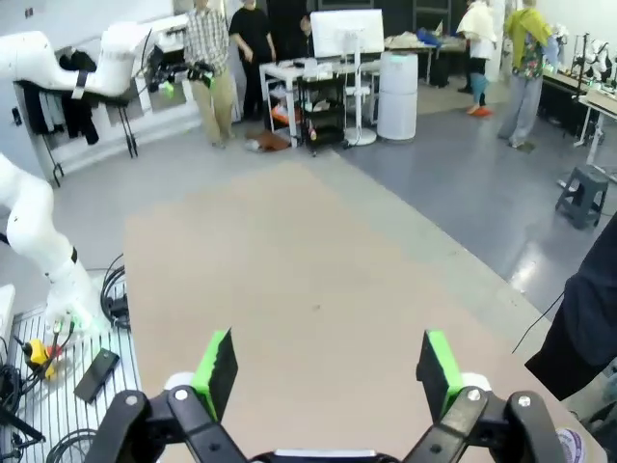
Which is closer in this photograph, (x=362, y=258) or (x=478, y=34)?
(x=362, y=258)

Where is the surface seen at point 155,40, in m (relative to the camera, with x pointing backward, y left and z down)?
(-0.619, 0.338, -0.436)

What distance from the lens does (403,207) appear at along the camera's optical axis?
2387mm

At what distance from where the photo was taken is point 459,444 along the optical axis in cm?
7.9

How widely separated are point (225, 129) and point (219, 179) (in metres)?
0.74

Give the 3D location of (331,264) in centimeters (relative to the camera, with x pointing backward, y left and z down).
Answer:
(-72.7, -4.6, 5.4)

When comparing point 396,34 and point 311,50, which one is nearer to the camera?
point 311,50

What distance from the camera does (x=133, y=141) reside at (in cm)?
354.0

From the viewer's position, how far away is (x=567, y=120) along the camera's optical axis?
3.53 metres

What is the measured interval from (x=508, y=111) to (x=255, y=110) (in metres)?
2.83

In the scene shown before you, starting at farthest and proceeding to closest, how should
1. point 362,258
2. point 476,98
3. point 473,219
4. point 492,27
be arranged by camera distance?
point 476,98 → point 492,27 → point 473,219 → point 362,258

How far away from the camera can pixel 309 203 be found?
36.09 inches

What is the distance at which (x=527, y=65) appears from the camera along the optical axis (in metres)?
2.54

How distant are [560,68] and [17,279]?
6.59 meters

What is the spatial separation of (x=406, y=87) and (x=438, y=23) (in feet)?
8.37

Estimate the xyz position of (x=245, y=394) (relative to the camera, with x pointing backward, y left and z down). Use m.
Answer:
(-0.508, 0.102, 0.249)

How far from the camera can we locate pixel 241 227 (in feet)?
2.82

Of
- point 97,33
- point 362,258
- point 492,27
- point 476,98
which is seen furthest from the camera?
point 476,98

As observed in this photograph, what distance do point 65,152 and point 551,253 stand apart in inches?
189.71

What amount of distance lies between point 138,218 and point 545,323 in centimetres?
193.5

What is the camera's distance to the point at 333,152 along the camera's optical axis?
3119 millimetres

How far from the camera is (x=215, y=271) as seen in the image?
2.426 feet
